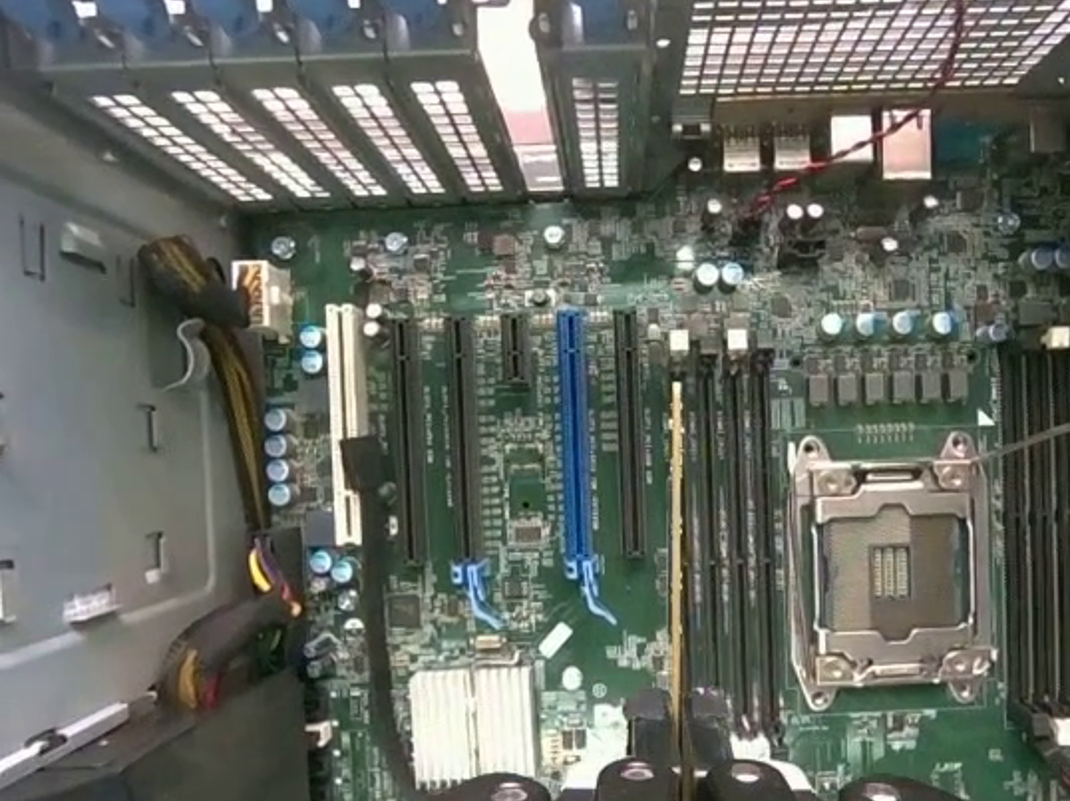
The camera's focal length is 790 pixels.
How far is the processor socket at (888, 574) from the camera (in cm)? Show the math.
Physical size ≈ 8.3 cm
Edge pixels: (884, 462), (893, 683)
Apparent size = √((893 − 884)² + (683 − 462)²) = 221 px
Distance = focal length × physical size / apparent size = 790 × 8.3 / 221 = 29.7 cm
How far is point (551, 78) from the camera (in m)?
0.198
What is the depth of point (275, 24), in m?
0.178
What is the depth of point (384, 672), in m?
0.290
